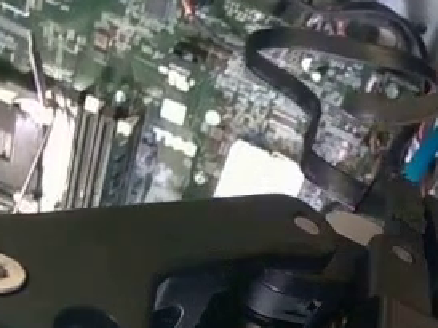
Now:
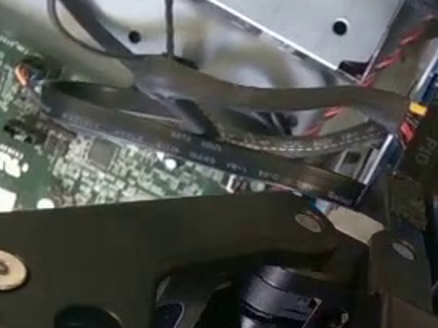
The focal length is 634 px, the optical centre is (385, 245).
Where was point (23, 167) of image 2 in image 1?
[190, 82]
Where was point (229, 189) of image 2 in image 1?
[367, 95]
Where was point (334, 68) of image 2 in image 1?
out of view
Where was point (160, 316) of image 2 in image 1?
on the gripper
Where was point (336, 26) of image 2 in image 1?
out of view
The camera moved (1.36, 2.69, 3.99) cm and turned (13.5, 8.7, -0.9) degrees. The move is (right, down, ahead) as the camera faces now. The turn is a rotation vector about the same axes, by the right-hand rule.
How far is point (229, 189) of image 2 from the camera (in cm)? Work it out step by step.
Match in image 1: (367, 95)
Lens distortion: small
Without the rotation = (367, 95) rotated by (-13.5, -8.7, 0.9) degrees = (272, 245)
Shift in y = 245 - 189 = 56 px
Pixels from centre = 245 - 245 = 0 px
Depth = (focal length · move down - pixels from centre · move ahead) / shift = (634 · 2.69 - 0 · 3.99) / 56 = (1705.46 - 0) / 56 = 1705.46 / 56 = 30.5 cm
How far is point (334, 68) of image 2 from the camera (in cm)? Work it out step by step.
Match in image 1: out of view, so can't triangulate
Depth ≈ 20.9 cm
